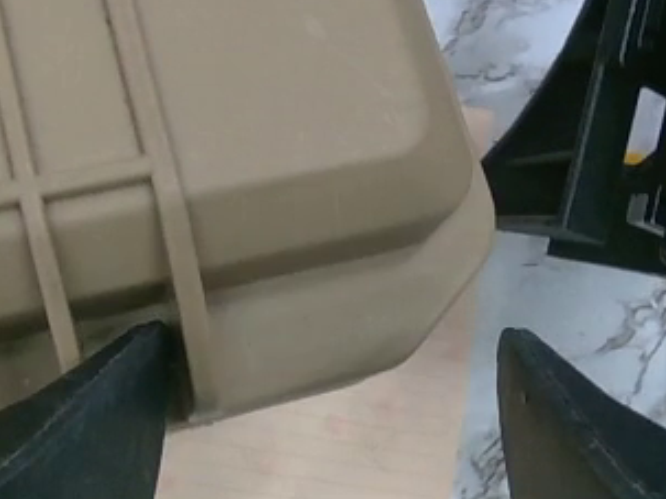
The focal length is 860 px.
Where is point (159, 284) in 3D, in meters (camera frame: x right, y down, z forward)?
(-0.027, 0.005, 0.135)

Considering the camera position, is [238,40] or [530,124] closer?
[238,40]

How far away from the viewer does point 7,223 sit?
0.126 metres

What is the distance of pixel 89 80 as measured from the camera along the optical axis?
0.133m

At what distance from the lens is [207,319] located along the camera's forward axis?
0.135 metres

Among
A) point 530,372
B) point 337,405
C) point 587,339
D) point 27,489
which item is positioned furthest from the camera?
point 587,339

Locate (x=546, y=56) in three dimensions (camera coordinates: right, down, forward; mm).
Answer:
(106, -96, 420)

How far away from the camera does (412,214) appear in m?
0.141

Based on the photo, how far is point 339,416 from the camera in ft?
1.146

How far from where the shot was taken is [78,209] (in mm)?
127

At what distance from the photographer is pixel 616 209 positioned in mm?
266

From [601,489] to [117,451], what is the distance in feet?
0.214

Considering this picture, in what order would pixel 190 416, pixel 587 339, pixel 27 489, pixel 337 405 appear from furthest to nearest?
pixel 587 339 > pixel 337 405 > pixel 190 416 > pixel 27 489

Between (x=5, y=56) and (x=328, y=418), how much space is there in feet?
0.795

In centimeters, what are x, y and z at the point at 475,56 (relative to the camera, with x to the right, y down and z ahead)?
(6.9, -9.3, 41.2)

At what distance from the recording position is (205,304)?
0.141 metres

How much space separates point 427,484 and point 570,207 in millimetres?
145

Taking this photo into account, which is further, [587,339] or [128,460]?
[587,339]

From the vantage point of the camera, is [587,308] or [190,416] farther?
[587,308]

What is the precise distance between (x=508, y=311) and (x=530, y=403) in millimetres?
263

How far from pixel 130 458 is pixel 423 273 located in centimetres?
5.9

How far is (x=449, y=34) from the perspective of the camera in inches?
16.23
